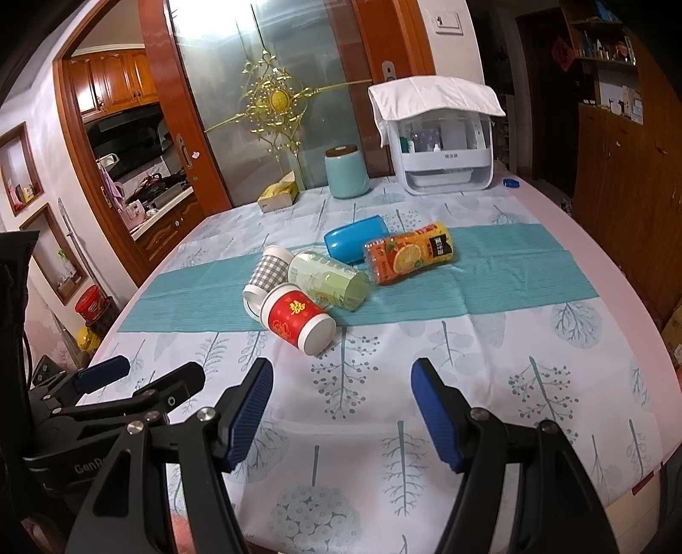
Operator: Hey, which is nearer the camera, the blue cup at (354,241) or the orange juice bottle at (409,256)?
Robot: orange juice bottle
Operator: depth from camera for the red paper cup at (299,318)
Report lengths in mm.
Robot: 291
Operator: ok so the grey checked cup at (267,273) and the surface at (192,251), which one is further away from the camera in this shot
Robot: surface at (192,251)
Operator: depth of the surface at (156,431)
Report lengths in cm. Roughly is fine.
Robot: 7
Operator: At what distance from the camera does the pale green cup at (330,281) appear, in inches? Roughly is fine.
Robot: 13
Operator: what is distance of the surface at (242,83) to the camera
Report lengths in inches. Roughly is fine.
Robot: 24
